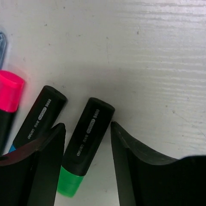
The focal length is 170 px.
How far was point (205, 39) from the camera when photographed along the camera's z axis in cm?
12.1

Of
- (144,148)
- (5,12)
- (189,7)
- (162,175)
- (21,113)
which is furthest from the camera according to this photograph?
(21,113)

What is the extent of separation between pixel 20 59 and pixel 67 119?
7.1 cm

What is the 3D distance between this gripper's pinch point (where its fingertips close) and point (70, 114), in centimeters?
2.2

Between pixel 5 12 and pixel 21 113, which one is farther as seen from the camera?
pixel 21 113

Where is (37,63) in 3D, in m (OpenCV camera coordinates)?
(-0.060, -0.036, 0.152)

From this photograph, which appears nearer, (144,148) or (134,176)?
(134,176)

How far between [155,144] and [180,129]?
0.024 meters

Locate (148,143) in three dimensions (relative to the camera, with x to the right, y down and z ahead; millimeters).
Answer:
(40, 35, 151)

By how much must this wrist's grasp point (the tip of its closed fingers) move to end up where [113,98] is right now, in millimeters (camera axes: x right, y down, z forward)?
(22, -24, -2)

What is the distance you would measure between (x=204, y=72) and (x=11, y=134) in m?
0.192

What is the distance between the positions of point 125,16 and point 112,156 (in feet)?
0.399

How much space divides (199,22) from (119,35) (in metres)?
0.055

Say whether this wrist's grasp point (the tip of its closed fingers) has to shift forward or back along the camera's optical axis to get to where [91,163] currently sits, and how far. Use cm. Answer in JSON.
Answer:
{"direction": "forward", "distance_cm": 2.2}

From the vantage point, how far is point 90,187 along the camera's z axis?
0.588 ft

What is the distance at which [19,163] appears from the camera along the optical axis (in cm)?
6.2

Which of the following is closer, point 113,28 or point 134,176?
point 134,176

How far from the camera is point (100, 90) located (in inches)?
5.78

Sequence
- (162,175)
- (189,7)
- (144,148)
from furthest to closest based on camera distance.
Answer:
(189,7), (144,148), (162,175)

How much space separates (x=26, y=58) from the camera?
0.153 m

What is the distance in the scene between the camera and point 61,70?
14.9cm

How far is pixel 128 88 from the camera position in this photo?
0.464ft

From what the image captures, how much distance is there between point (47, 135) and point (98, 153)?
0.070 metres

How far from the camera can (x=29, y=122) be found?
0.508 ft

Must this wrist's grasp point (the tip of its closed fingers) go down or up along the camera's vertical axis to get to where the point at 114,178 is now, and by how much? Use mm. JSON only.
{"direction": "down", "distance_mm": 56}

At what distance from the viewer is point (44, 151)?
0.284 feet

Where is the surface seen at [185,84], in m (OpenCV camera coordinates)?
(0.062, -0.014, 0.132)
